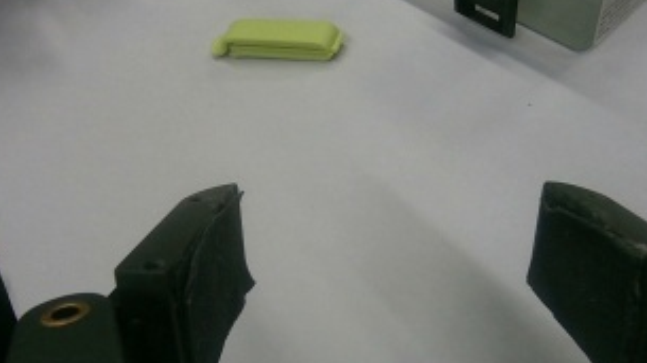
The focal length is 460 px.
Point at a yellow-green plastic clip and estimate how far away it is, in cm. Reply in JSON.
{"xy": [298, 39], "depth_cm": 19.1}
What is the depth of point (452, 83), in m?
0.171
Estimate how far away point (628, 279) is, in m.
0.072
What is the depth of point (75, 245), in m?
0.187
